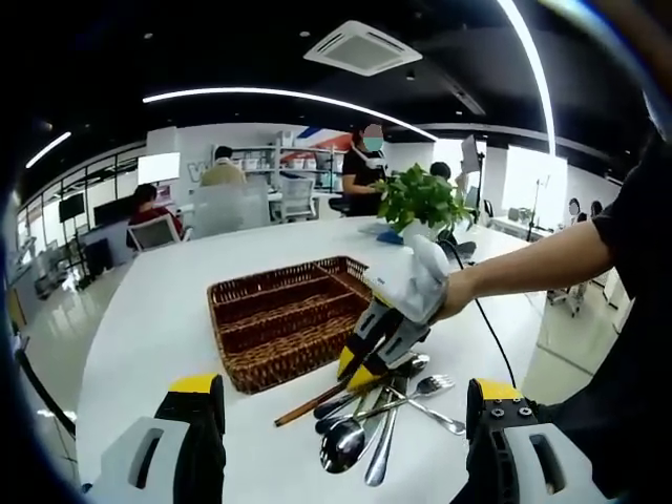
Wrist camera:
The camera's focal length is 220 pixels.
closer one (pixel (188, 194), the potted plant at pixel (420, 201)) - the potted plant at pixel (420, 201)
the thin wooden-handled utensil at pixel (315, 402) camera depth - 0.24 m
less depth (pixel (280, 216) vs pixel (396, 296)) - pixel (396, 296)
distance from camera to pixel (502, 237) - 1.29 m
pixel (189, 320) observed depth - 0.35 m
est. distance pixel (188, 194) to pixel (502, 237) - 4.67 m
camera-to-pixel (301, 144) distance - 4.11 m
